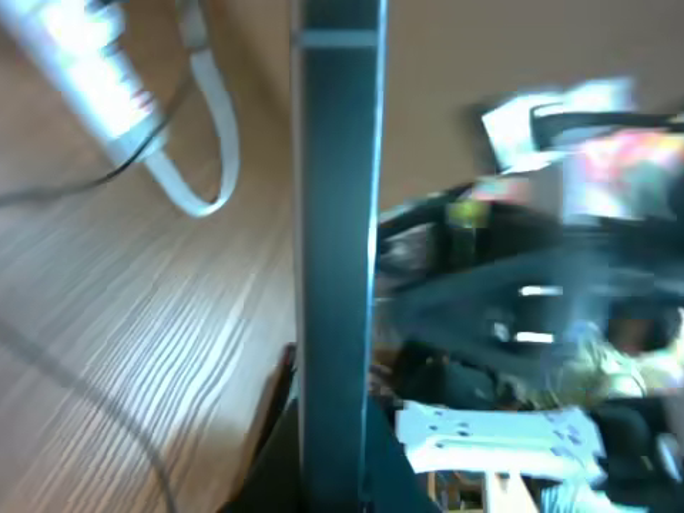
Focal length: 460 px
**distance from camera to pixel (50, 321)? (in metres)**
0.350

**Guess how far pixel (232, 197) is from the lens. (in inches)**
23.8

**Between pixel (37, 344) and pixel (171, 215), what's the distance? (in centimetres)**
19.7

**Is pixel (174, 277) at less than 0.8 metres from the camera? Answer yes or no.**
Yes

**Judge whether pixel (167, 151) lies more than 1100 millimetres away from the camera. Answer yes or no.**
No

